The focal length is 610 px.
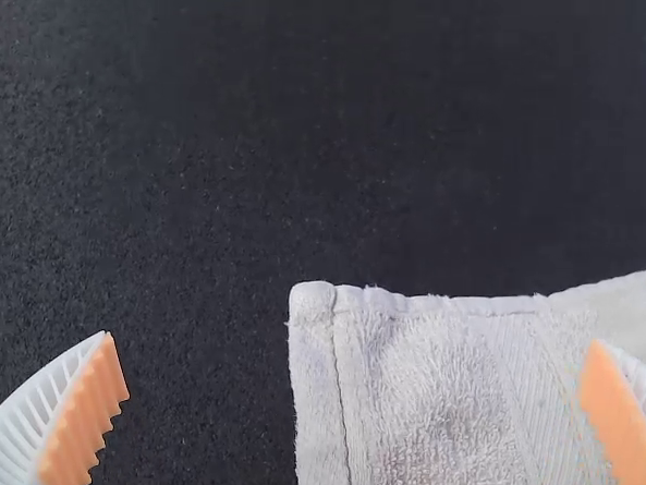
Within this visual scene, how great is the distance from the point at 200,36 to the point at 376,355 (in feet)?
0.563

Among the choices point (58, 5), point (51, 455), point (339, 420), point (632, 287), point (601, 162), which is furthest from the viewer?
point (58, 5)

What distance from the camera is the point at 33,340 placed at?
0.197 m

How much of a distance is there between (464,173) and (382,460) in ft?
0.398

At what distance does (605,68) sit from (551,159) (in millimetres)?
84

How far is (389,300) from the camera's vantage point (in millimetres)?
206

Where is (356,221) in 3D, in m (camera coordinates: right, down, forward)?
(0.013, -0.008, 0.227)

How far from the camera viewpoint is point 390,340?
197 millimetres

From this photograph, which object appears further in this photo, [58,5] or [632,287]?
[58,5]

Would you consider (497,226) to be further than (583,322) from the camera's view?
Yes

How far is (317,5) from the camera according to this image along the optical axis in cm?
28.0

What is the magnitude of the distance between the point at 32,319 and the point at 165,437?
6.9 centimetres

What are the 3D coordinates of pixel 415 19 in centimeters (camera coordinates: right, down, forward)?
(4.5, -11.3, 28.2)

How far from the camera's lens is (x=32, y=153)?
0.762 feet

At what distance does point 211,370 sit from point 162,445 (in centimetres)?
3.2

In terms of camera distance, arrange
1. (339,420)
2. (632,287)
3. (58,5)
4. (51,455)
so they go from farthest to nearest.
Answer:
(58,5) → (632,287) → (339,420) → (51,455)

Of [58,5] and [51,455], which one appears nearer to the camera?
[51,455]

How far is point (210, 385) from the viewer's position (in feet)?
0.644

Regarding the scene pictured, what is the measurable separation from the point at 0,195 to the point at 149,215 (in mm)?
74

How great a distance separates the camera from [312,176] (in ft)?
0.771

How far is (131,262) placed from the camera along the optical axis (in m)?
0.214

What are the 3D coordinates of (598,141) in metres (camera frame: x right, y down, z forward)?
(0.130, -0.049, 0.256)

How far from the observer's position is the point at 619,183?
9.70 inches
